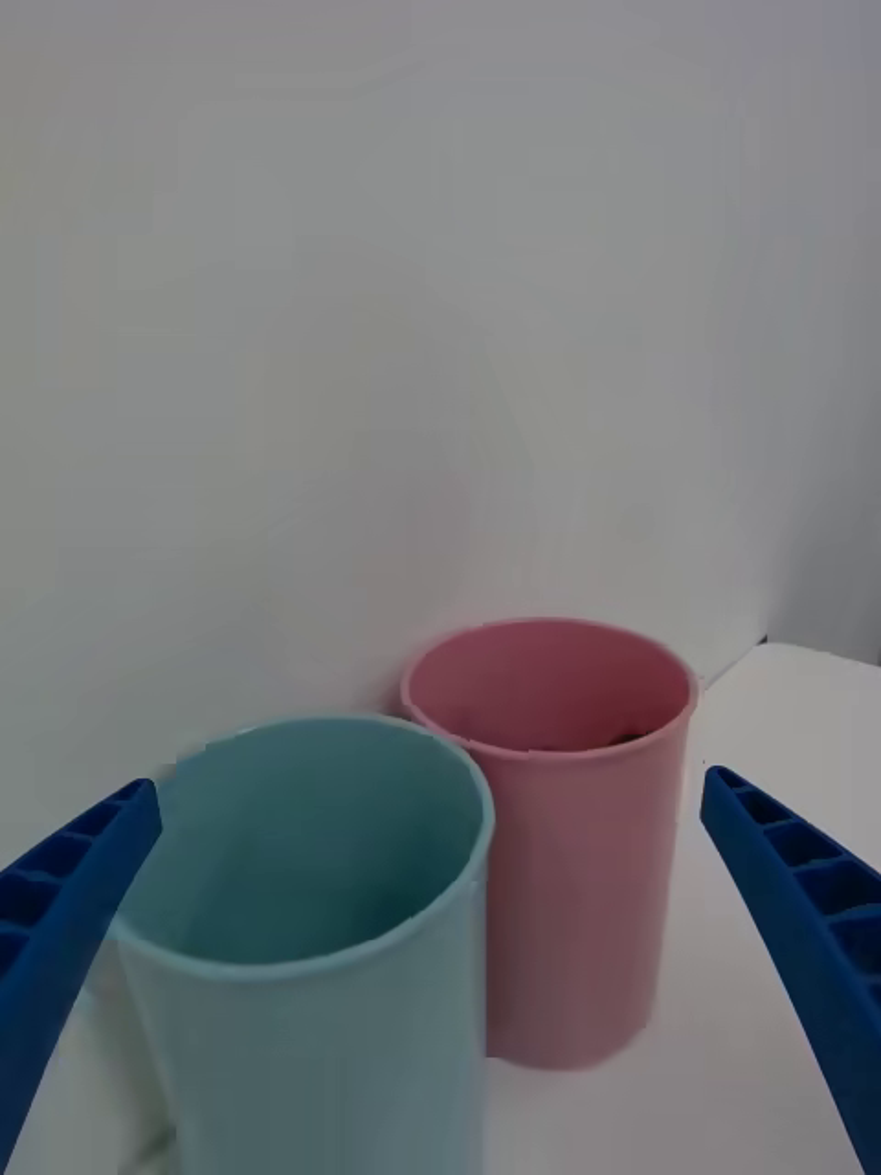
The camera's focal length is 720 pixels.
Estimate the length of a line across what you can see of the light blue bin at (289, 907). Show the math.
Actual size ≈ 13.9 cm
Edges: (122, 945), (483, 945)
Apparent size = 483 - 122 = 361 px
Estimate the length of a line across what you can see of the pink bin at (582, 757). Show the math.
Actual size ≈ 25.9 cm
Edges: (532, 620), (633, 1033)
Apparent size = √((633 - 532)² + (1033 - 620)²) = 425 px
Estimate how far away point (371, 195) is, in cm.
35.5
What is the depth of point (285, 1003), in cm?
23.6
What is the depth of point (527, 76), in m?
0.411
